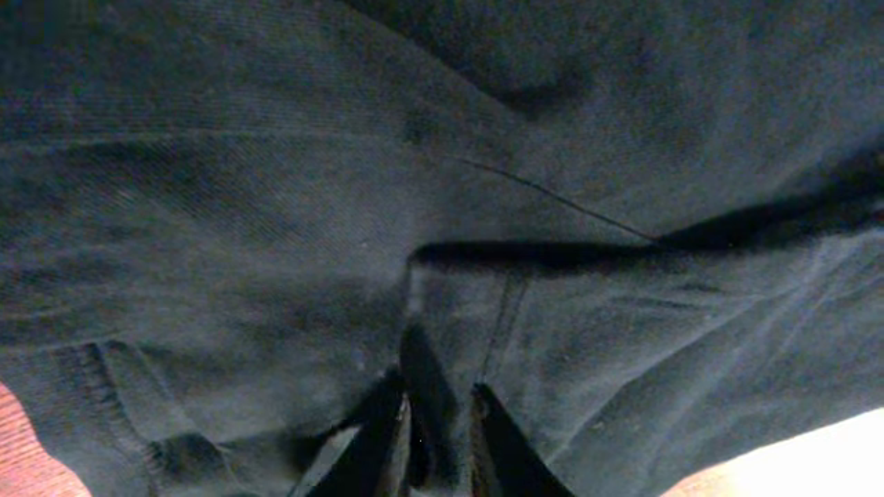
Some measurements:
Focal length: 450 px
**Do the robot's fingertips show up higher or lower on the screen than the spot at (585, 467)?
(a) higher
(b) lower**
a

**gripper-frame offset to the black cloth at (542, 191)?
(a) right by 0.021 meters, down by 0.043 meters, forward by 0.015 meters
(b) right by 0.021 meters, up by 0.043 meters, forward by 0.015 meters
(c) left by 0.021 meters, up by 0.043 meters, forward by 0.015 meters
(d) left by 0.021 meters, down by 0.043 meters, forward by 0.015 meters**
b

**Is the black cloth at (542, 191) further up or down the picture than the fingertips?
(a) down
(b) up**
b

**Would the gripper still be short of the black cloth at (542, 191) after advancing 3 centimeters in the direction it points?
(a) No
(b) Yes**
a

